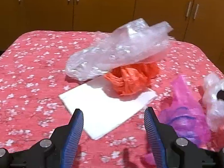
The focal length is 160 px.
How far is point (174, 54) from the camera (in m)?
0.397
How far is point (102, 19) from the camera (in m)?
0.979
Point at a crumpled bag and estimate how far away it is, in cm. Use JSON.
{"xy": [130, 76], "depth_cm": 21.7}
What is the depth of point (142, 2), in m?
0.911
